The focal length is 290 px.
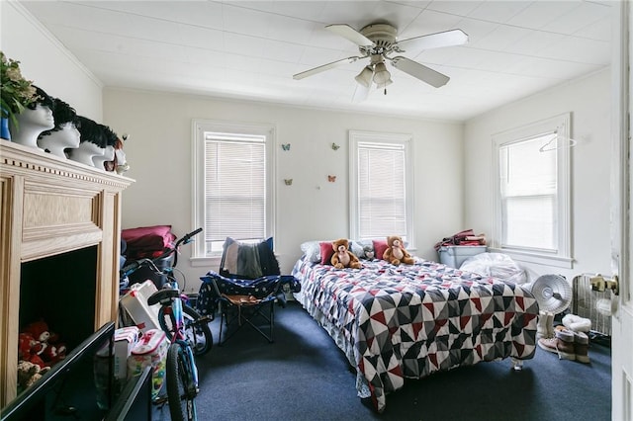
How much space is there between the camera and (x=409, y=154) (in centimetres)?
439

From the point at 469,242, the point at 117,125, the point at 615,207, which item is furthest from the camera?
the point at 469,242

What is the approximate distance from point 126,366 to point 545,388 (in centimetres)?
266

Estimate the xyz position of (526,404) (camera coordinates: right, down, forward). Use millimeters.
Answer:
(1340, 1239, 1831)

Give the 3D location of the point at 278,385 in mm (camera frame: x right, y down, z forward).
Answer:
(-271, 1251, 2047)

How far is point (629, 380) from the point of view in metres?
0.74

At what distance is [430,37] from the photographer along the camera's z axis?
72.6 inches

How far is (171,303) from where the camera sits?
181cm

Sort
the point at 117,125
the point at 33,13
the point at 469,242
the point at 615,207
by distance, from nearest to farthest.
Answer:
the point at 615,207
the point at 33,13
the point at 117,125
the point at 469,242

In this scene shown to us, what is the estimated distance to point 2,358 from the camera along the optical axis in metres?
0.81

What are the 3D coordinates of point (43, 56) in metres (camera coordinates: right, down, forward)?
(-2.09, -1.18, 2.20)

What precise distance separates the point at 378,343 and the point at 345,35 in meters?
1.99

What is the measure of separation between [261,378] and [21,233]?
180 centimetres

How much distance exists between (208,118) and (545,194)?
421cm

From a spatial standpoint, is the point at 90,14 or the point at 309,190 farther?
the point at 309,190

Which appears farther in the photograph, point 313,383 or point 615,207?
point 313,383

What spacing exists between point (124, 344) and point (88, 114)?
2523 mm

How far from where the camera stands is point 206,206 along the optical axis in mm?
3586

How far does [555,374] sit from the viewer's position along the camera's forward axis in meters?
2.18

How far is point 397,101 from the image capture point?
3.73 meters

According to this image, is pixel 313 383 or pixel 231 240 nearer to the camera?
pixel 313 383

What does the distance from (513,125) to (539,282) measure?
209 centimetres

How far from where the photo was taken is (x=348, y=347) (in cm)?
208
